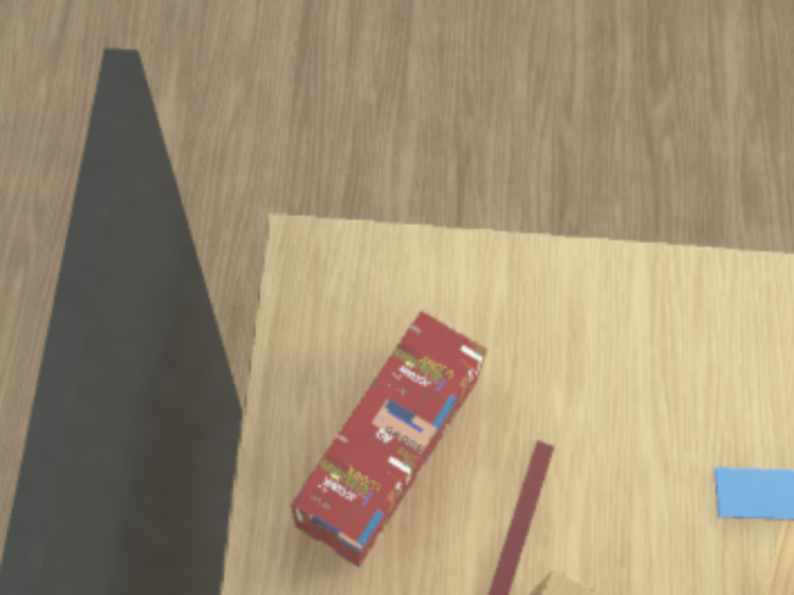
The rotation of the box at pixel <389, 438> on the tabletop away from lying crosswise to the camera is 58 degrees.
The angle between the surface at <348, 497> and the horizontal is 0 degrees.
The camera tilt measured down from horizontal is 66 degrees.
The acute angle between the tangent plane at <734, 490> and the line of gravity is 90 degrees.
